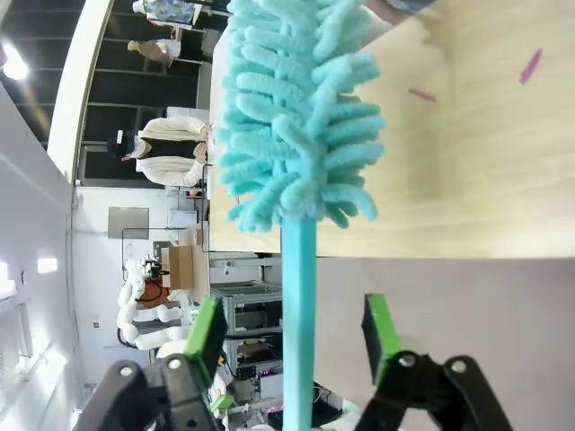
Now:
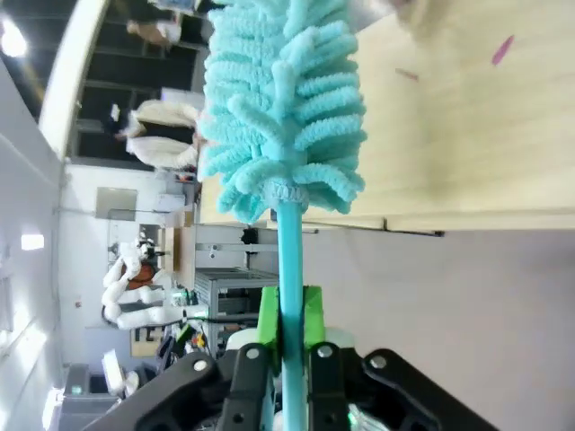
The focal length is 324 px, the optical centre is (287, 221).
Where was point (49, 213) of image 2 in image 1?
[63, 235]
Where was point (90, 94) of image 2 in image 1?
[94, 114]
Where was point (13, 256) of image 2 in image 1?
[27, 281]
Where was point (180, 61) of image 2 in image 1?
[182, 77]
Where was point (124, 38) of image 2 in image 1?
[125, 55]
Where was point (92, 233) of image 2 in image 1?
[106, 253]
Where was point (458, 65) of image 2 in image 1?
[480, 83]
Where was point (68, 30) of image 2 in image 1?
[68, 52]
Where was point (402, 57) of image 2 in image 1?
[416, 75]
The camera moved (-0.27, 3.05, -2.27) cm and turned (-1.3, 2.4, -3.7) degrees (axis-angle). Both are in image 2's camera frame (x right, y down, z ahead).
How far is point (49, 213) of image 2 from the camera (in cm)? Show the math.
In image 1: (63, 235)
Lens distortion: too large to triangulate
Depth by eye ≈ 428.7 cm
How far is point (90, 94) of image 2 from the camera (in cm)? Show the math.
In image 1: (94, 114)
Lens distortion: too large to triangulate
Depth by eye ≈ 476.6 cm
